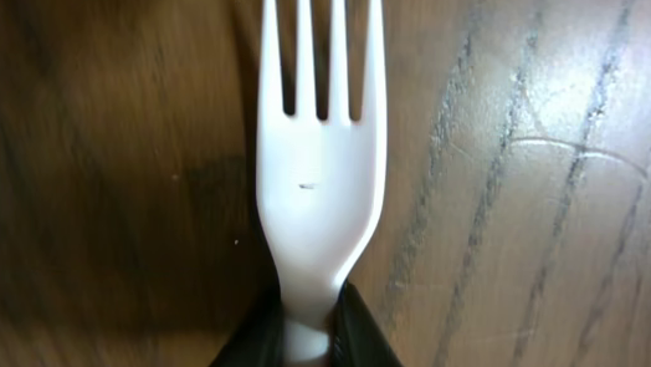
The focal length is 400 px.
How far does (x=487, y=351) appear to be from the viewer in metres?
0.103

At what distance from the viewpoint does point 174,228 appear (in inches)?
3.42

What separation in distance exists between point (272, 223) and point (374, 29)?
1.63 inches

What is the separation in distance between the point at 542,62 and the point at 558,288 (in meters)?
0.053

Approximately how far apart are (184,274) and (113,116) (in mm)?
38

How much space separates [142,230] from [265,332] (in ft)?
0.125

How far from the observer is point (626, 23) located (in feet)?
0.240

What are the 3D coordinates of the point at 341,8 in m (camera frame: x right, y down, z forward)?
(0.003, -0.031, 0.069)

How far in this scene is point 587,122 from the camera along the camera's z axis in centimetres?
8.0

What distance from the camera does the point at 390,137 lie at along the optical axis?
0.080 m

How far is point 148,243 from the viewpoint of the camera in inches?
3.47

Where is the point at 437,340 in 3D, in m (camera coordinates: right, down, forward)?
(0.027, 0.038, 0.101)

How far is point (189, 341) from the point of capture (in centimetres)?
10.0

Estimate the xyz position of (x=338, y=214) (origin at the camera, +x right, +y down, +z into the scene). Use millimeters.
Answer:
(2, 6, 82)

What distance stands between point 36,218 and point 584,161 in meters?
0.116

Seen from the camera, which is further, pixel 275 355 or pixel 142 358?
pixel 142 358

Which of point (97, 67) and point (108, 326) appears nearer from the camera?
point (97, 67)

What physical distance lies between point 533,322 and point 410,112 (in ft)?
0.203

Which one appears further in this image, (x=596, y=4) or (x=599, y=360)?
(x=599, y=360)

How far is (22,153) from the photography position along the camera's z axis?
7.9 cm

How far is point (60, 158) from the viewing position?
0.261 ft
